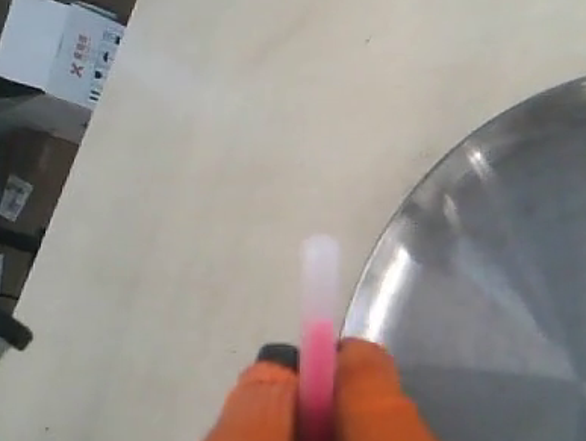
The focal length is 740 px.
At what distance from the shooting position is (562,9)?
1.243ft

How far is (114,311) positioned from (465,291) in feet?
1.37

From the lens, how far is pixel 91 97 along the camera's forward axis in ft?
5.61

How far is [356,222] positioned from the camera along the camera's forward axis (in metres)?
0.46

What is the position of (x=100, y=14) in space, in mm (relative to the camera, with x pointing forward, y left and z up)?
(1717, 438, 471)

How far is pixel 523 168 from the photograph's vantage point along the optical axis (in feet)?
1.16

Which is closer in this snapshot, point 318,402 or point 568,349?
point 318,402

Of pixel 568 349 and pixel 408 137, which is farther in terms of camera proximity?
pixel 408 137

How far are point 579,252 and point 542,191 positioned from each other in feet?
0.12

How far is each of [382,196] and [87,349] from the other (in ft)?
1.27

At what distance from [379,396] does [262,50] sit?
579 millimetres

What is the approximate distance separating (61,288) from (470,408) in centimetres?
59.8

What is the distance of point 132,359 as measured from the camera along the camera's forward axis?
629 millimetres

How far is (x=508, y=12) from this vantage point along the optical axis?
41.2 centimetres

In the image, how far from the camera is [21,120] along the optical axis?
180.2 cm

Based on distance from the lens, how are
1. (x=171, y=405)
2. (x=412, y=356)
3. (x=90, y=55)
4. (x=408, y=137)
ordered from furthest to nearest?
(x=90, y=55), (x=171, y=405), (x=408, y=137), (x=412, y=356)

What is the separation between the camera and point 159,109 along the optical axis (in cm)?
79.7

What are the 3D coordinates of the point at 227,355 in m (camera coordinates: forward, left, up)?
(0.515, 0.044, -0.092)

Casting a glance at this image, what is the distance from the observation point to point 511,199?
1.165 feet

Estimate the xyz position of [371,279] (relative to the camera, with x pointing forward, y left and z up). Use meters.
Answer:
(0.396, -0.042, -0.031)

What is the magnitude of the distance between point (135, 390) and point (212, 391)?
116mm

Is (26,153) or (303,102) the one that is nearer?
(303,102)

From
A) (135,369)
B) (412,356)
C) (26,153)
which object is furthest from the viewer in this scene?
(26,153)
